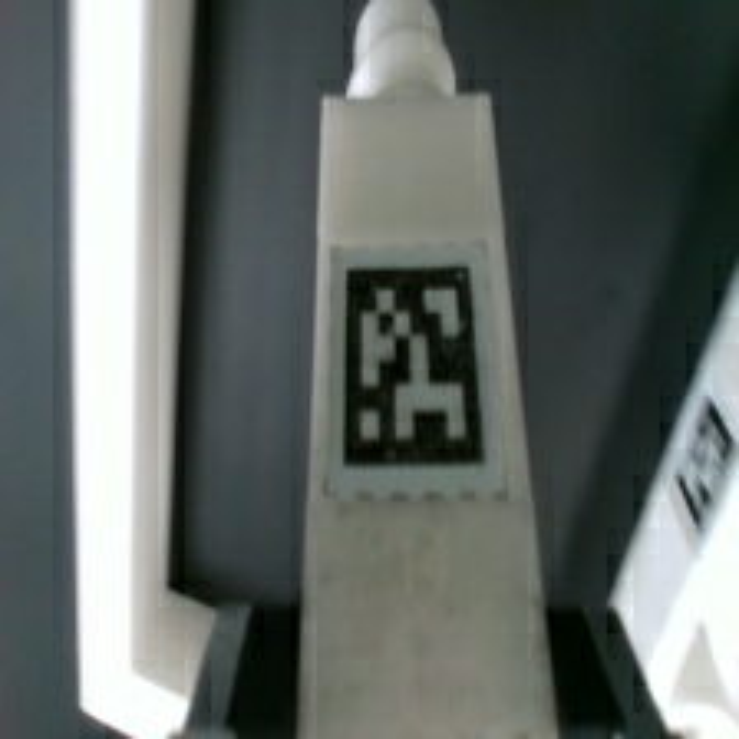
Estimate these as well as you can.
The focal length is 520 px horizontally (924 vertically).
Measured in 3D, the distance from the spot at (x=11, y=460) to the spot at (x=717, y=196) is 10.9 in.
From where the picture was taken, the spot at (x=252, y=503) is about 8.5 in away.
Seen from the camera, the spot at (x=11, y=460) lies at a depth of 8.9 in.
The direct distance between the spot at (x=582, y=453) and the spot at (x=61, y=569) works out to 8.9 in.
From where the picture was taken, the spot at (x=628, y=176) is about 6.6 in away.
Of the spot at (x=717, y=196) and the spot at (x=61, y=569), the one with the larger depth is the spot at (x=61, y=569).
Along the camera's viewing axis, the spot at (x=582, y=453) is 7.5 in out.
The estimated distance from the spot at (x=628, y=176) to the spot at (x=707, y=473) is 2.5 in.
